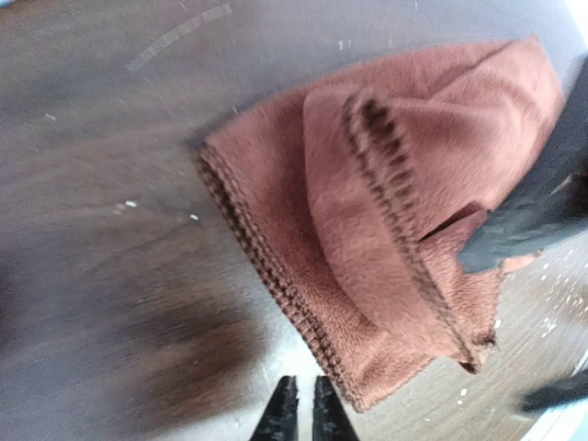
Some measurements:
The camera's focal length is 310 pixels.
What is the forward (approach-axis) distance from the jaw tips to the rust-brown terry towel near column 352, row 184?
Roughly 0.03 m.

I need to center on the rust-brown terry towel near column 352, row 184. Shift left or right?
Right.

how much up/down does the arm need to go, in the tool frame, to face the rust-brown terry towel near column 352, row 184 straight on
Up 0.06 m.

